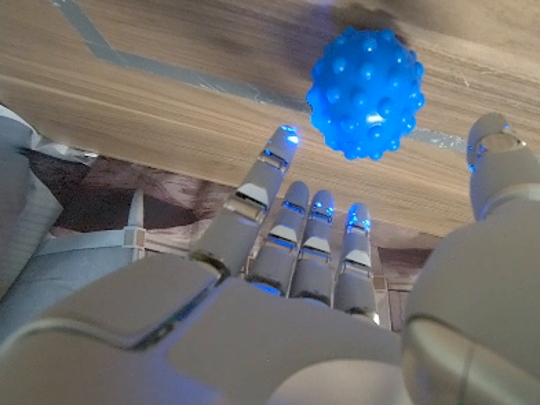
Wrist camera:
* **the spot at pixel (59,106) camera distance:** 409 millimetres
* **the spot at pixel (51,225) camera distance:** 516 millimetres
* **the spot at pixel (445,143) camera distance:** 229 millimetres
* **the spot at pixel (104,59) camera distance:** 286 millimetres
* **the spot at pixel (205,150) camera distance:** 402 millimetres
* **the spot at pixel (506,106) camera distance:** 173 millimetres
